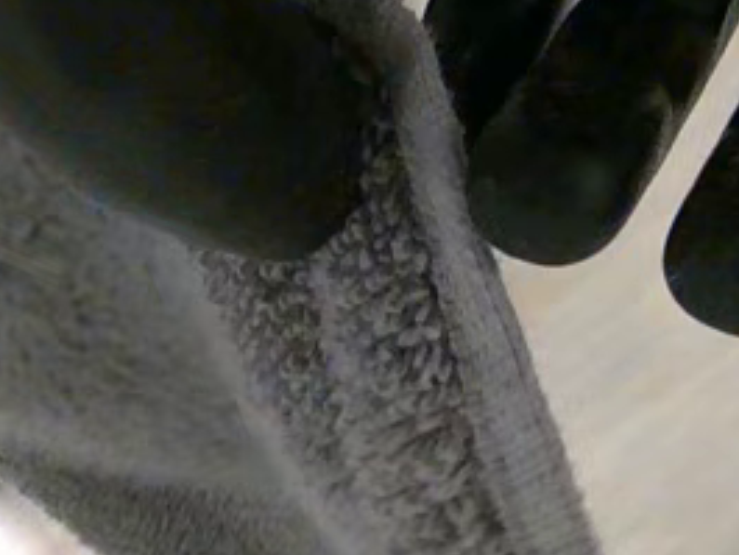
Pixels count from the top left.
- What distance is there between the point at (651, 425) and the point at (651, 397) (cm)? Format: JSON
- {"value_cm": 1.9}
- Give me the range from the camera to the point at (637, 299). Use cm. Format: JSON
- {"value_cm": 70.5}
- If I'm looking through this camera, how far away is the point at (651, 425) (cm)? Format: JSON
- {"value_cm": 66.0}
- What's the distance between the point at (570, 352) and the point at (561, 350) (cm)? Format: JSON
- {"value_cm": 0.7}
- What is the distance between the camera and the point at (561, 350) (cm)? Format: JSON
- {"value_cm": 71.9}
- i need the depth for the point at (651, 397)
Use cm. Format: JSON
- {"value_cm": 66.9}
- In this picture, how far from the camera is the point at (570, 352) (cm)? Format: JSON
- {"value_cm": 71.4}
